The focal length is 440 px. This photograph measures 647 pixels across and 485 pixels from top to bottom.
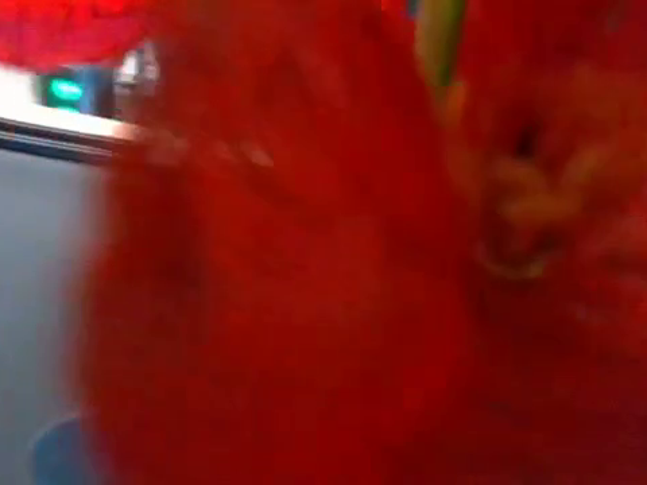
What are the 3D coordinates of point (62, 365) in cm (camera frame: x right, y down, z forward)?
(-25.4, 12.1, 44.7)

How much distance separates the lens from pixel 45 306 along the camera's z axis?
0.499 m

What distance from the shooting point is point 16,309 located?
489mm

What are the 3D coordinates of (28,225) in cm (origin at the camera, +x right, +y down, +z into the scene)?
(-38.0, -2.2, 59.7)

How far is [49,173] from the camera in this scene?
2.298ft

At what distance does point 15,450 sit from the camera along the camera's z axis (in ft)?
1.238

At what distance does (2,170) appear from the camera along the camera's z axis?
67.7 cm

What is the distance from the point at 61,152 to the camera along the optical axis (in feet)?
2.422

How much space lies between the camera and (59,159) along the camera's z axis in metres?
0.734

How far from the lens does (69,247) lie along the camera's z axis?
583 millimetres

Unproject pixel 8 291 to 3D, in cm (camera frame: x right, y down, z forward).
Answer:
(-34.2, 5.4, 50.5)

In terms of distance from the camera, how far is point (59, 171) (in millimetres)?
707
